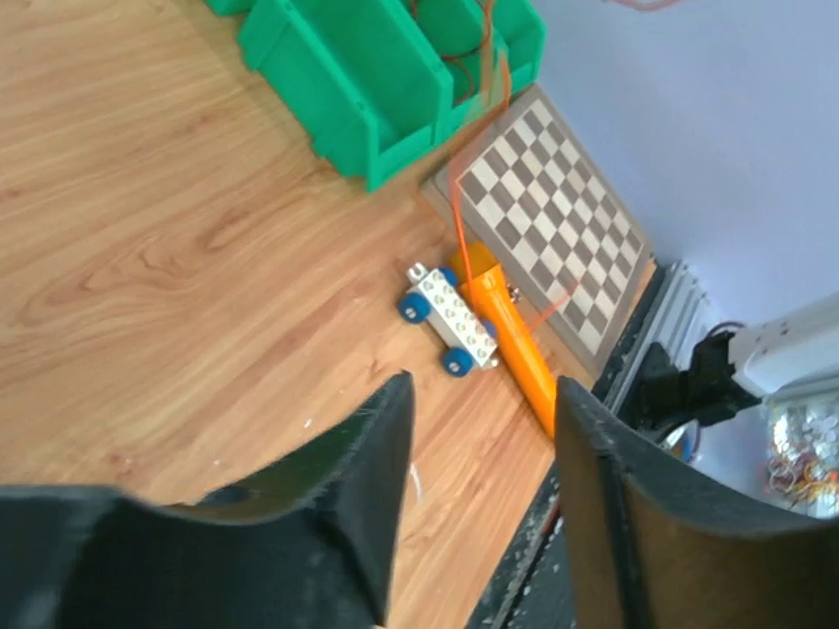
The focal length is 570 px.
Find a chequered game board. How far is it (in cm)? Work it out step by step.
Location: (552, 222)
Endpoints: (487, 138), (628, 312)
Apparent span = √((628 − 487)² + (312 − 138)²) = 224 px
Real span ≈ 28.0 cm
Depth = focal length × real span ÷ apparent span = 570 × 28.0 ÷ 224 = 71.2 cm
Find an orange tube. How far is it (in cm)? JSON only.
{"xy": [490, 302], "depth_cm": 54.8}
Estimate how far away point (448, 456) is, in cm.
50.4
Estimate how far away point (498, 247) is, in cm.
59.7
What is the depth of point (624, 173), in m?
0.90
